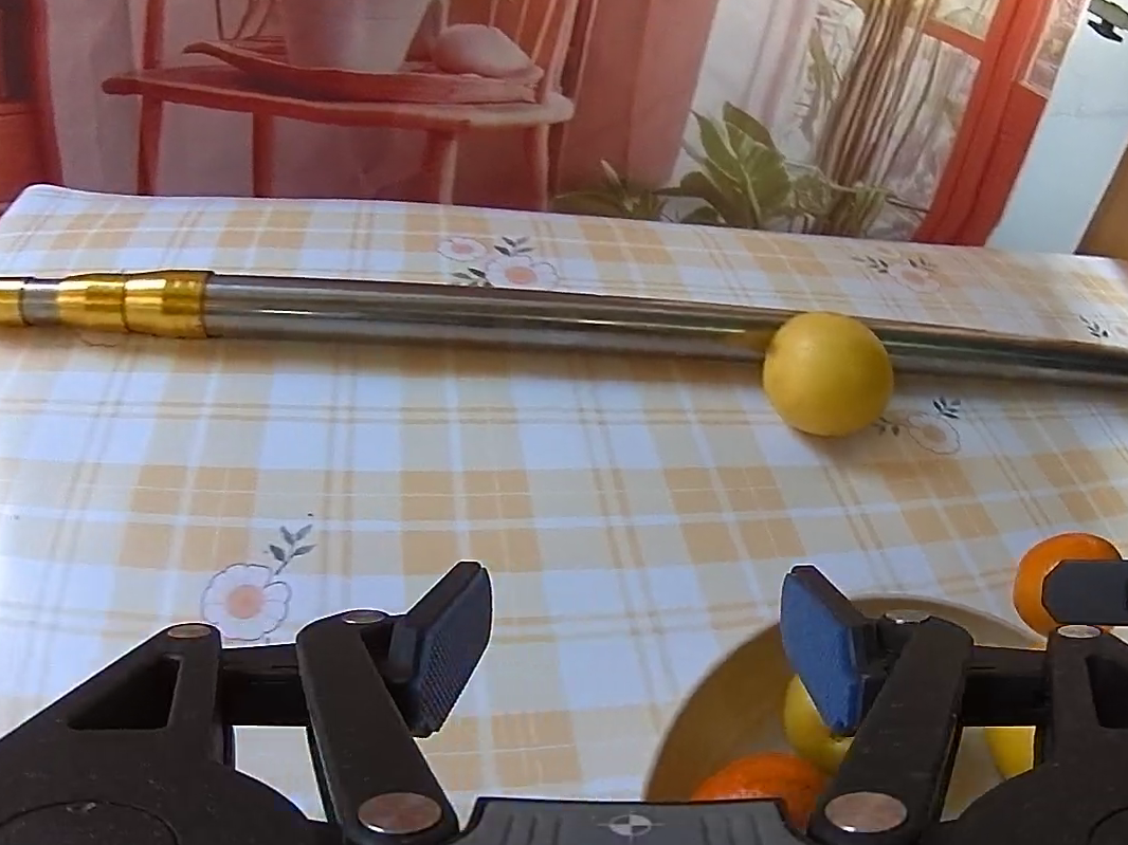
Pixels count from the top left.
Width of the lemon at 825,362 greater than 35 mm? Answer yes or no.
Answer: Yes
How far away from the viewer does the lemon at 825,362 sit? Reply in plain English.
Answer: About 331 mm.
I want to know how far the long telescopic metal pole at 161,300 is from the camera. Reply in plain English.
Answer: That's 303 mm.
